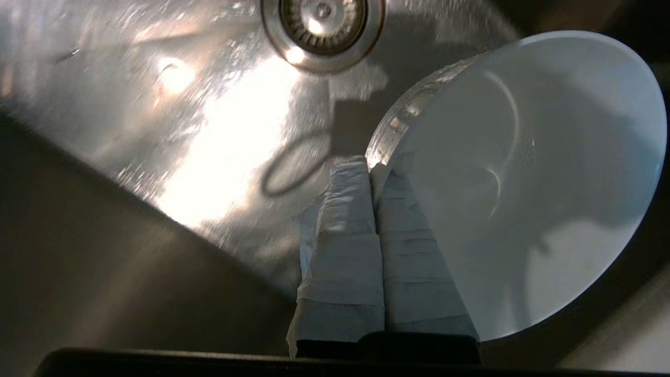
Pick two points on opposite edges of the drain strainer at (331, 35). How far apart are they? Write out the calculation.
Real size ≈ 10.4 cm
Endpoints: (269, 35), (377, 35)
Apparent size = 377 − 269 = 108 px
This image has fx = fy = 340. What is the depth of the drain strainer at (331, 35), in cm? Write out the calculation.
Depth = focal length × real size / apparent size = 340 × 10.4 / 108 = 32.7 cm
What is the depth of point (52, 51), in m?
0.32
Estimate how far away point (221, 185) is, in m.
0.35
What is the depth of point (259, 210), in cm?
36.3
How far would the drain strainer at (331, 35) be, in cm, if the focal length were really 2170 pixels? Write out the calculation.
Depth = focal length × real size / apparent size = 2170 × 10.4 / 108 = 209.0 cm
